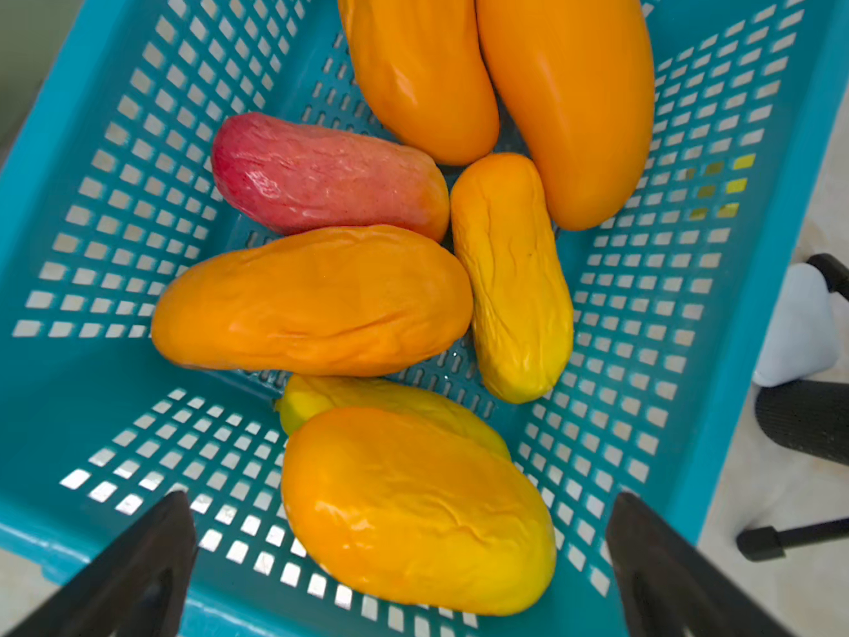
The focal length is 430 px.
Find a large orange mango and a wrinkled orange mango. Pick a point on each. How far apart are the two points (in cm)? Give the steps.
Large orange mango: pixel (564, 33), depth ≈ 20.0 cm
Wrinkled orange mango: pixel (349, 302), depth ≈ 17.8 cm
Difference in the image plane ≈ 15.0 cm
Depth difference = 20.0 - 17.8 = 2.2 cm
Distance = sqrt(difference in the image plane^2 + depth difference^2) = sqrt(15.0^2 + 2.2^2) = 15.2 cm
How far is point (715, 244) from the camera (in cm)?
17.7
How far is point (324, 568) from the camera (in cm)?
15.4
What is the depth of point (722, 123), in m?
0.197
